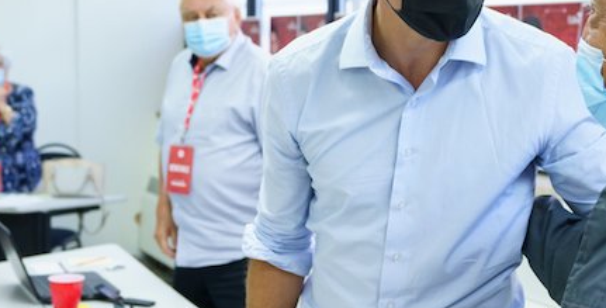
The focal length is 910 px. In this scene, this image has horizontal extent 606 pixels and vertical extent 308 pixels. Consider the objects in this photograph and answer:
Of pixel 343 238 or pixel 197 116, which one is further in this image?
pixel 197 116

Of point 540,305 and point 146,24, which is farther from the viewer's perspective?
point 146,24

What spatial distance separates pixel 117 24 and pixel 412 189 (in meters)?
5.49

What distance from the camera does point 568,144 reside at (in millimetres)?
1416

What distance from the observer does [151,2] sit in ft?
22.0

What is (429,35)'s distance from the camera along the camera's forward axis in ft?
4.75

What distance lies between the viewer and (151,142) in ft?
22.4

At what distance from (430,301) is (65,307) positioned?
1378 mm

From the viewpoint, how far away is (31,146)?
16.8 ft

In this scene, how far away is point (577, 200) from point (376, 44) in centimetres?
43

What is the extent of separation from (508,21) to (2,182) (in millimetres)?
4009

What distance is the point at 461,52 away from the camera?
4.74 ft

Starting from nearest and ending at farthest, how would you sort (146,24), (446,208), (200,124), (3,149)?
(446,208), (200,124), (3,149), (146,24)

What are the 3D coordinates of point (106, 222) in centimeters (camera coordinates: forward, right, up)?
(672, -140, -49)

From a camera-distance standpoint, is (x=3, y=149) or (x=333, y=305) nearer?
(x=333, y=305)

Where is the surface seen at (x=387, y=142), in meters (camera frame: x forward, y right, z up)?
(1.48, 0.14, 0.02)

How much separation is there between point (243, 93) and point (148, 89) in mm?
3782

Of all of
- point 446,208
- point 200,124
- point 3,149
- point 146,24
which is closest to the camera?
point 446,208

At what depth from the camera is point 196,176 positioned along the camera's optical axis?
10.4 ft

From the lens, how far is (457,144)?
4.68 ft

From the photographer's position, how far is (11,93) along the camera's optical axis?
5.08m

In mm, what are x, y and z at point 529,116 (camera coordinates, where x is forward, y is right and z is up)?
(1417, 358, 60)

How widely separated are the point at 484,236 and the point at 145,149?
556 centimetres
